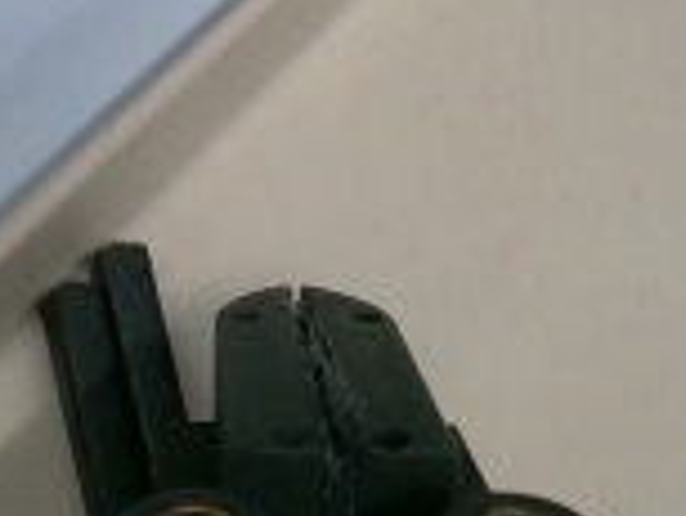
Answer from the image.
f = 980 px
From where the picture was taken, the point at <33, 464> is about 4 in away.
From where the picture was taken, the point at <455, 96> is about 6 in away.
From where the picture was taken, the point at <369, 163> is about 5 in away.
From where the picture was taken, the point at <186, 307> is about 5 in away.
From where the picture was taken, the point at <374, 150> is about 5 in away.
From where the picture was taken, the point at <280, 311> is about 4 in away.
